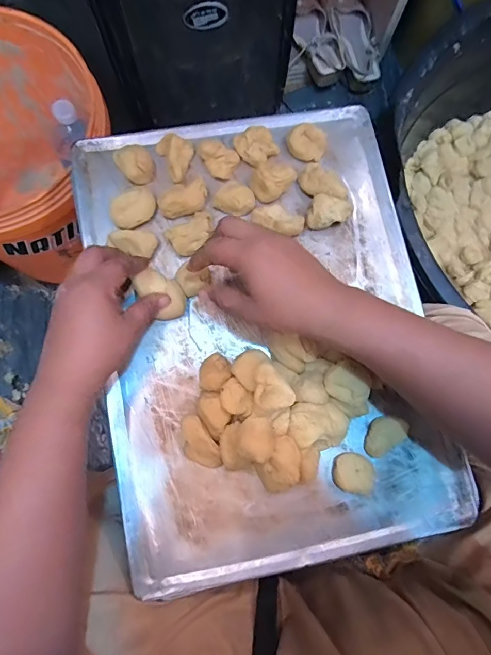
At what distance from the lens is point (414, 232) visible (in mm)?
550

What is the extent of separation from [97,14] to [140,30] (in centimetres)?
7.3

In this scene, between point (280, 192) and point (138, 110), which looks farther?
point (138, 110)

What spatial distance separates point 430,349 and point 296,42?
0.830m

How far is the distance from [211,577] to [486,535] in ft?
0.864

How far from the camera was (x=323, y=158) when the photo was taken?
17.57 inches

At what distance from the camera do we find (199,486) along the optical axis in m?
0.380

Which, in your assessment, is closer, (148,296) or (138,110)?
(148,296)

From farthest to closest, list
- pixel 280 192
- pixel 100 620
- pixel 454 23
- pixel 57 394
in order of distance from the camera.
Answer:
pixel 454 23 → pixel 280 192 → pixel 100 620 → pixel 57 394

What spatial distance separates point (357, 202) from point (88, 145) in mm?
293

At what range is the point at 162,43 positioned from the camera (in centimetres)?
66.7

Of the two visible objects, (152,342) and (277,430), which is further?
(152,342)

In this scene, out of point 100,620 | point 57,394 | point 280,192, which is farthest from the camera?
point 280,192

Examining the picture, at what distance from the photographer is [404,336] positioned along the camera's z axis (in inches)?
12.08

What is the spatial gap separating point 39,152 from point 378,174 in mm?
654

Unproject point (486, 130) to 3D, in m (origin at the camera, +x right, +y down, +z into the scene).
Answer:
(0.490, -0.401, 0.813)

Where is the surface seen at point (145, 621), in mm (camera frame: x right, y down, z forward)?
(-87, 255, 346)

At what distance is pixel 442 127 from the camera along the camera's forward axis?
82.2 centimetres

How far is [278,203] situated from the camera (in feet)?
1.399

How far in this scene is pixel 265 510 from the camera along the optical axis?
376 mm

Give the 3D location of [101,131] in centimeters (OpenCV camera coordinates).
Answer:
(-18.6, -25.4, 51.6)

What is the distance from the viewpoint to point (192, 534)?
1.215 feet

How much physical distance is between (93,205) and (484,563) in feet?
1.694
